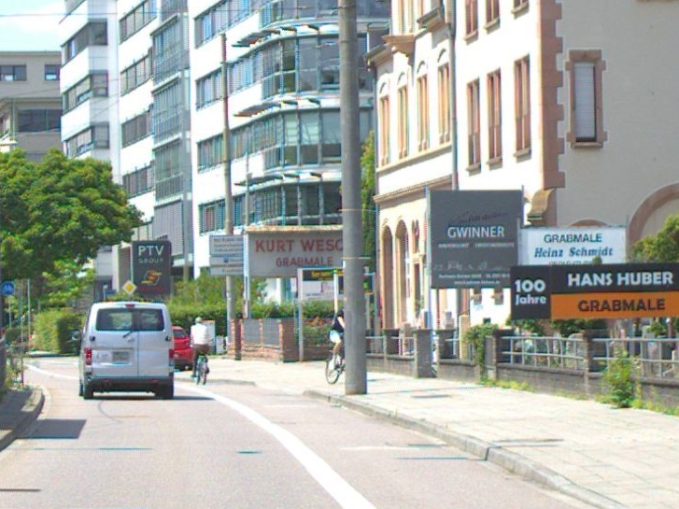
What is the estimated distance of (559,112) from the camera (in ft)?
240

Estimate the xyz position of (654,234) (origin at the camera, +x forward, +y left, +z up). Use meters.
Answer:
(72.28, -7.08, 0.44)

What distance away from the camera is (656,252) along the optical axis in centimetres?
6164

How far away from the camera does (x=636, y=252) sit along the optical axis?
202ft

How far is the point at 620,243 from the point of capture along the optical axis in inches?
2841

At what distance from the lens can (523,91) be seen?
7829cm

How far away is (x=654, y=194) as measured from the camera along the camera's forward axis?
2846 inches

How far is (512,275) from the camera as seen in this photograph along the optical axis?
72.2m

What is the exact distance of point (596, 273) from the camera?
61.7 meters

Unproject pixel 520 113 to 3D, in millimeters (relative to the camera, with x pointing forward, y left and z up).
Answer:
(78831, -4439, 3438)

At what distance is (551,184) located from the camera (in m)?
74.7
